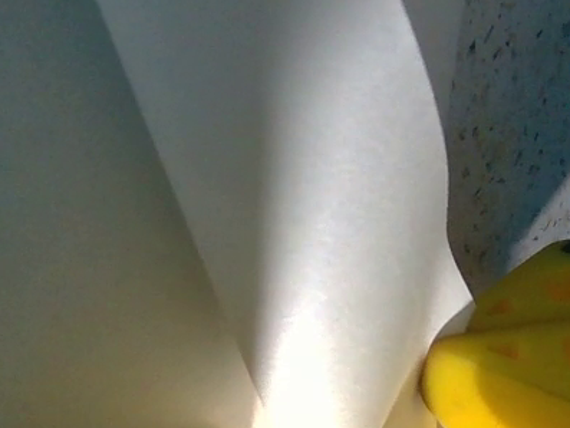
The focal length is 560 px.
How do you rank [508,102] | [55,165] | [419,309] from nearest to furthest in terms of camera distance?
[55,165], [419,309], [508,102]

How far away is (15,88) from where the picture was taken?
5.9 cm

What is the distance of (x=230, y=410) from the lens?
8.9cm

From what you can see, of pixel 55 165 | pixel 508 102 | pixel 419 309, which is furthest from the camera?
pixel 508 102

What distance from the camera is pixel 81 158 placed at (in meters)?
0.07

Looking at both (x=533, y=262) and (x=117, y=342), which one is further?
(x=533, y=262)

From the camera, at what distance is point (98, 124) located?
0.213 feet

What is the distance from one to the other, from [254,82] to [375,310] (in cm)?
4.1

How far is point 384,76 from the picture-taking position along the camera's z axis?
0.08 m

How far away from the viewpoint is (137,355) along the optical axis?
7.5 cm

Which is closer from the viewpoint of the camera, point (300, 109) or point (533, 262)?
point (300, 109)

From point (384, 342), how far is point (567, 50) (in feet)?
0.27

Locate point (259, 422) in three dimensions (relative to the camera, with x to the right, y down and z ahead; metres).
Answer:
(-0.004, 0.036, 0.094)

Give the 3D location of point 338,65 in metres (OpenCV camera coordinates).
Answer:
(0.008, -0.021, 0.080)

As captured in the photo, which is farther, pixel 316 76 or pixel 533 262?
pixel 533 262

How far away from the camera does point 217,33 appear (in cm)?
7.1

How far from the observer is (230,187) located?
0.252 ft

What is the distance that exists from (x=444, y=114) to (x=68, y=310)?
0.07m

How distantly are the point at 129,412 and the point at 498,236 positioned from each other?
0.09 m

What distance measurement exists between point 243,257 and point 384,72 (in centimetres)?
3.4

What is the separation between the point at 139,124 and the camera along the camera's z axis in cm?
6.8

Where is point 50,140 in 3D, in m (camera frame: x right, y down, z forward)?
(-0.025, -0.008, 0.062)

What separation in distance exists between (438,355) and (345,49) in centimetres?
5.5
